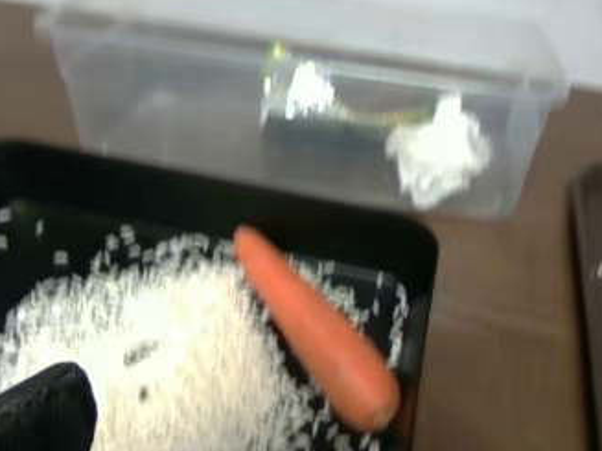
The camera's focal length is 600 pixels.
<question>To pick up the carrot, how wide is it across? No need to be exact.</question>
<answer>26 millimeters</answer>
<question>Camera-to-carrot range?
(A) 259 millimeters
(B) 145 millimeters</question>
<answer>A</answer>
